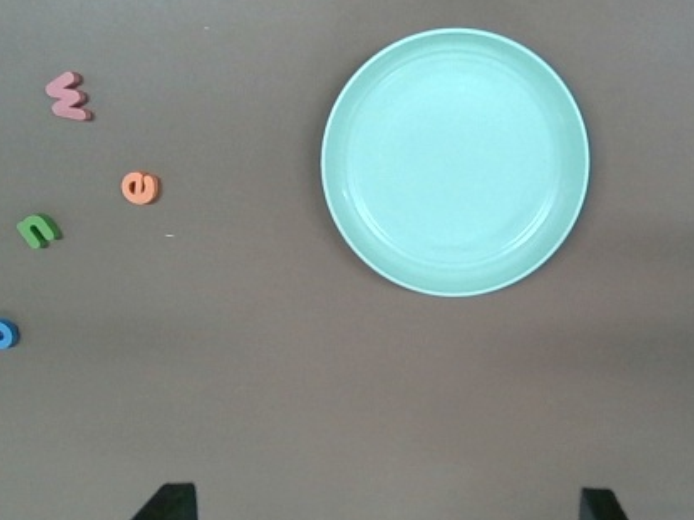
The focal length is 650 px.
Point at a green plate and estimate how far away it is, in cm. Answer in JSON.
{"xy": [455, 163], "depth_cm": 49.9}
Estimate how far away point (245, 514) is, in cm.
59.1
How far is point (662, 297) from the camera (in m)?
0.530
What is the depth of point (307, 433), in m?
0.567
